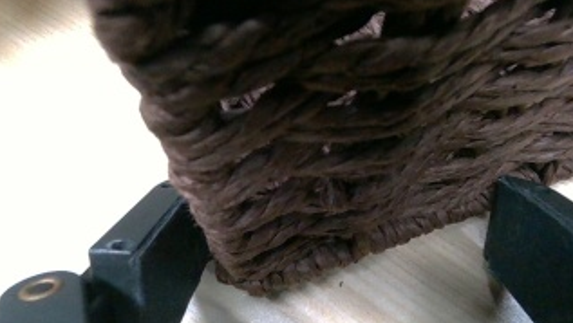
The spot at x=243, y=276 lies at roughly 8 centimeters from the camera.
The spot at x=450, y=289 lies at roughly 10 centimeters from the camera.
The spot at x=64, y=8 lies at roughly 16 centimeters from the camera.
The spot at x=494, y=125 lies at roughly 6 centimeters from the camera.
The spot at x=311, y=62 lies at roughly 4 centimeters from the camera.
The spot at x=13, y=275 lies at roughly 10 centimeters from the camera.
